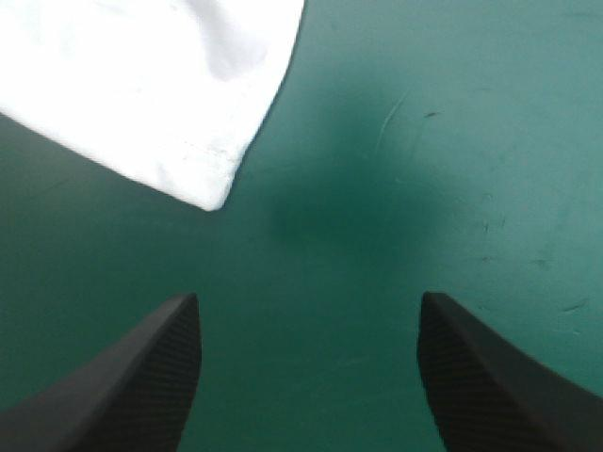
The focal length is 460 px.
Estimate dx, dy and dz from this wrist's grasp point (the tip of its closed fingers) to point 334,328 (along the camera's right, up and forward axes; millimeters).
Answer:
(13, -20, 72)

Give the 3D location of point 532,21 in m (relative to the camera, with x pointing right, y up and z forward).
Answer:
(0.081, 0.064, 0.163)

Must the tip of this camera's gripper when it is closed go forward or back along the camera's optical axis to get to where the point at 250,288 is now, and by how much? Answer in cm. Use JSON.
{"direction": "forward", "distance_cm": 7.3}

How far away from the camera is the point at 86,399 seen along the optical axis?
0.240ft

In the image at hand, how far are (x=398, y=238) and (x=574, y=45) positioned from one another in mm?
91

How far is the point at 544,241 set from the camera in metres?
0.178

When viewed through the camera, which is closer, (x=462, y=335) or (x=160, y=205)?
(x=462, y=335)

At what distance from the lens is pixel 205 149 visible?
182mm

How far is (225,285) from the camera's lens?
7.72 inches

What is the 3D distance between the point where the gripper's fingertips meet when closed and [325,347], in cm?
8.1

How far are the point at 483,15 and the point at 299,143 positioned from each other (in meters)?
0.079

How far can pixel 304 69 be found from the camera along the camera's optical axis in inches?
6.87

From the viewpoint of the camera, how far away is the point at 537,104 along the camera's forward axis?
16.8 cm

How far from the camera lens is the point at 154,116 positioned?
0.589 feet

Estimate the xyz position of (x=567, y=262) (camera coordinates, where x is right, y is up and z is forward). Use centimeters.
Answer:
(10.2, -2.2, 17.9)

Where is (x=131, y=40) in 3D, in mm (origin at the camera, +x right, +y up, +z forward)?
(-63, 61, 174)

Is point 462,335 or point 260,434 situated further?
point 260,434

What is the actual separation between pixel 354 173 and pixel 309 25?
0.187 feet

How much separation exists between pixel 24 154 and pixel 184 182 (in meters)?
0.069

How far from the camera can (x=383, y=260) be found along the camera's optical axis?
0.611ft

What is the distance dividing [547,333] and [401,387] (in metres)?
0.062

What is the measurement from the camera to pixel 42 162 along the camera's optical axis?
0.193 meters

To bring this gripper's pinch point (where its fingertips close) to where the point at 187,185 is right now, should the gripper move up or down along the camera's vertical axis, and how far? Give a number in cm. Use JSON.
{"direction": "up", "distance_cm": 3.9}

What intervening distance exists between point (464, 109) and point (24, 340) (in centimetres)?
21.1
